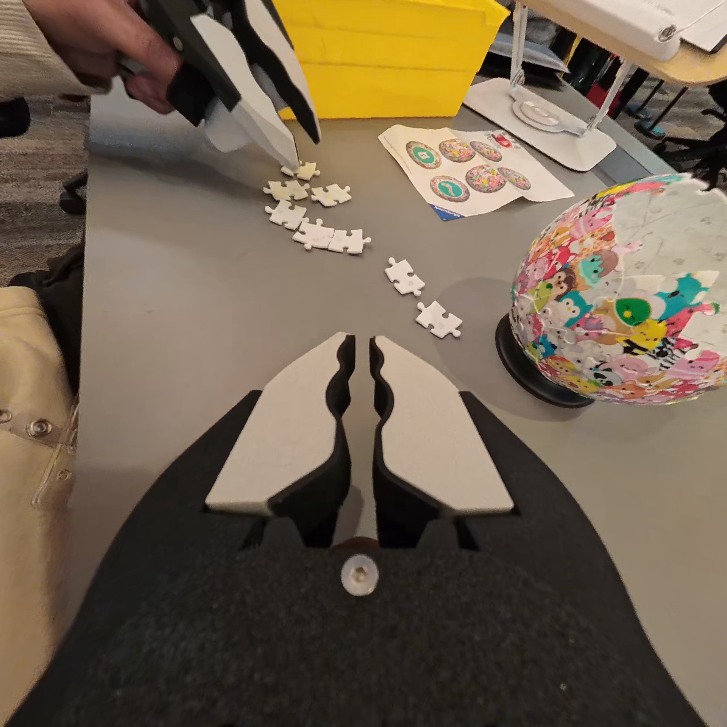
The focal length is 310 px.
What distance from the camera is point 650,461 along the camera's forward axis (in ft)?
0.70

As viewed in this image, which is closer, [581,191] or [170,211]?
[170,211]

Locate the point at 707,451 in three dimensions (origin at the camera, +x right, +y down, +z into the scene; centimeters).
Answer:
(25.5, 6.6, 22.6)

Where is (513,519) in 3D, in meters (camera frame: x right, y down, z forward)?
(0.030, 0.031, 0.061)

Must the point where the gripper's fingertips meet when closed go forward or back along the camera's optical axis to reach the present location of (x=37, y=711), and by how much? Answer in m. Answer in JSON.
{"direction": "back", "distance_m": 0.104}

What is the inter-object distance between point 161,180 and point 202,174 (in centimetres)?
3.4

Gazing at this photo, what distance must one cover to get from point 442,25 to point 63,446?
1.608ft

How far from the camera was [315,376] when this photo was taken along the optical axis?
0.10 meters

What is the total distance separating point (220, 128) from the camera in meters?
0.23

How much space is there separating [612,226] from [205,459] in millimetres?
193

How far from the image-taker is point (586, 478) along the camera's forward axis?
19.9 cm

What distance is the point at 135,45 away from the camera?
188 mm

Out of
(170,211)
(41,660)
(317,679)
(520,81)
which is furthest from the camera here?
(520,81)

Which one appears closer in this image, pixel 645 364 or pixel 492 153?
pixel 645 364

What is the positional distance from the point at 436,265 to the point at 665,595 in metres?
0.26

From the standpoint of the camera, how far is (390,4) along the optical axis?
28.5 centimetres

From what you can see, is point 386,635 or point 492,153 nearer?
point 386,635

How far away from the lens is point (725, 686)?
156mm

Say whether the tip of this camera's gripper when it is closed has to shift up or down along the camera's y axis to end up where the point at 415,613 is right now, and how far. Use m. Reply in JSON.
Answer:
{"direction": "down", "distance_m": 0.047}

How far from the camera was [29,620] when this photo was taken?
0.461ft

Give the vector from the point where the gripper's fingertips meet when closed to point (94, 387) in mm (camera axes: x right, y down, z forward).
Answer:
(-151, 24, 29)

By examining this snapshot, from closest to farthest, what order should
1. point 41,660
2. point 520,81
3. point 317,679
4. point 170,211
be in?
point 317,679 < point 41,660 < point 170,211 < point 520,81

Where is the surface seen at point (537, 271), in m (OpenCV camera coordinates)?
(0.099, -0.052, 0.173)

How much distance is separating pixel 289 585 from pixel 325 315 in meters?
0.19

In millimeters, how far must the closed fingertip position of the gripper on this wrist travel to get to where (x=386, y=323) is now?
92

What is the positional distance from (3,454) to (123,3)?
0.884 feet

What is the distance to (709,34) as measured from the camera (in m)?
0.28
